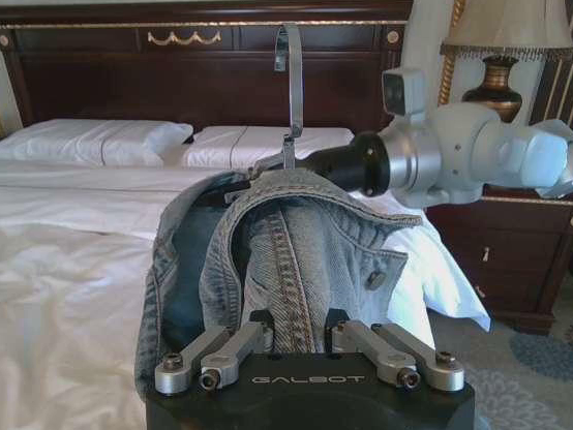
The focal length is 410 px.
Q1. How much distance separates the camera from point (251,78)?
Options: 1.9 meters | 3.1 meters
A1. 1.9 meters

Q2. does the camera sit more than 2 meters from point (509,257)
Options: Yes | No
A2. No

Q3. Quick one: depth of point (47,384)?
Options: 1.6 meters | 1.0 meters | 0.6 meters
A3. 0.6 meters

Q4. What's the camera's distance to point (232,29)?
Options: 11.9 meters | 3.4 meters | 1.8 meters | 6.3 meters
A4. 1.8 meters

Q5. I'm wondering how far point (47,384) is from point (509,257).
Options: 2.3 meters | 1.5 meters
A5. 1.5 meters

